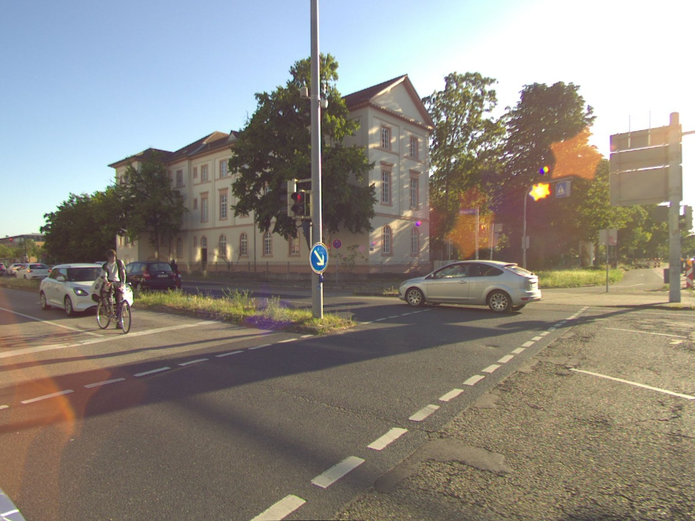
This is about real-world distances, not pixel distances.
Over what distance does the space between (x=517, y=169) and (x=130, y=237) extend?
36.4 metres

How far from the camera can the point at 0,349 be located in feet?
23.7

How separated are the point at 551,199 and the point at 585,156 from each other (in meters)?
4.19

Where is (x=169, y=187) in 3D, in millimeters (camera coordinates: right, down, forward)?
(-20864, -8332, 49456)

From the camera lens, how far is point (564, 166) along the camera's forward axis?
36.4 metres

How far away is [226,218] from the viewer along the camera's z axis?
43079 millimetres

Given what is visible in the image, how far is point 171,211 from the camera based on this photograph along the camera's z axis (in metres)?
44.5

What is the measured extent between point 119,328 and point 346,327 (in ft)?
16.7

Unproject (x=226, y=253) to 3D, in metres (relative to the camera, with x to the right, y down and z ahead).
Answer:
(-12.19, -0.64, 43.00)

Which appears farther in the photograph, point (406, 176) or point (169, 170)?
point (169, 170)

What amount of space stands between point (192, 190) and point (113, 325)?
40.1 meters

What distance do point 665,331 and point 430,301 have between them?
6.12 meters

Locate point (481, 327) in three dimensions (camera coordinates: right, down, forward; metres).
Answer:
(2.85, 1.39, 9.46)

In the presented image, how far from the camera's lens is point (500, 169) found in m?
43.4

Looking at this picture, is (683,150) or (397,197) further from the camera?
(397,197)

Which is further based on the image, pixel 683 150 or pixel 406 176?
pixel 406 176

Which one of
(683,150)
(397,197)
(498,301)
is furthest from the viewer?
(397,197)

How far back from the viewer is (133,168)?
47.4 m

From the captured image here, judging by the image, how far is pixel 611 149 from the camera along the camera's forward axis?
1706 centimetres

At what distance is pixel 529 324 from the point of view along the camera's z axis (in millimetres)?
9930

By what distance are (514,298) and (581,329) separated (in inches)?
137

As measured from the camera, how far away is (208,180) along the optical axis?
4527 centimetres

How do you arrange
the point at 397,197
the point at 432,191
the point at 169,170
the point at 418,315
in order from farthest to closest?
the point at 169,170
the point at 432,191
the point at 397,197
the point at 418,315
